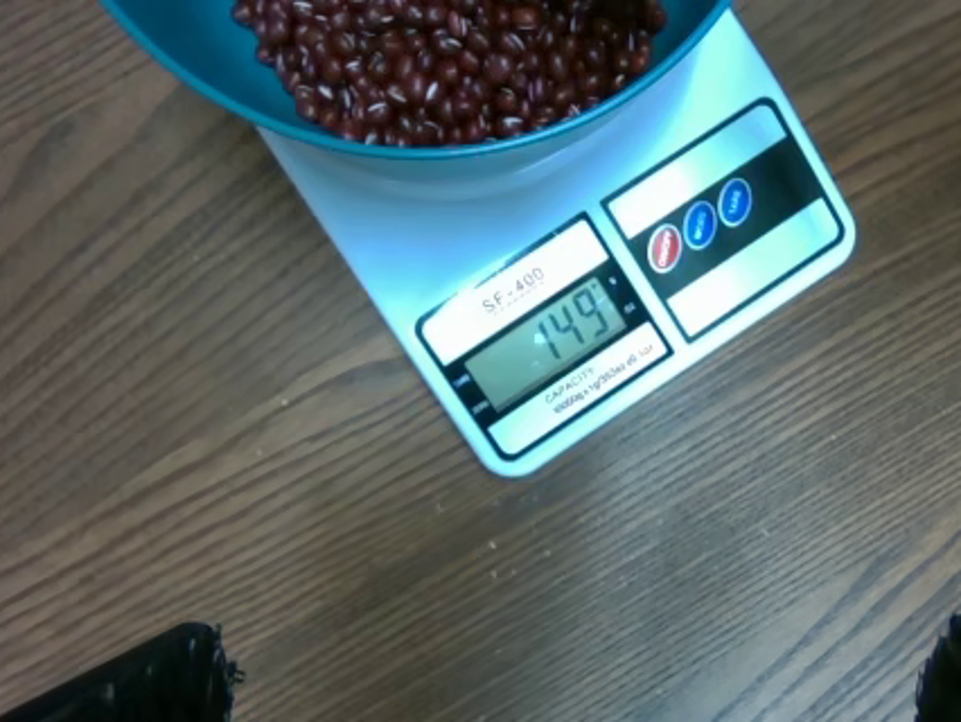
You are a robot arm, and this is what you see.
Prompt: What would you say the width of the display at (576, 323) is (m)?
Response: 0.020 meters.

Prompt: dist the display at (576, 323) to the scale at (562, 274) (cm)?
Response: 1.7 centimeters.

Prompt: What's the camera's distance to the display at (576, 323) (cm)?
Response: 24.7 centimeters.

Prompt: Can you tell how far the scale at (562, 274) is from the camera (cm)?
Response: 24.3 centimeters.

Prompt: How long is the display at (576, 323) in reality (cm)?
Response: 5.2 centimeters.

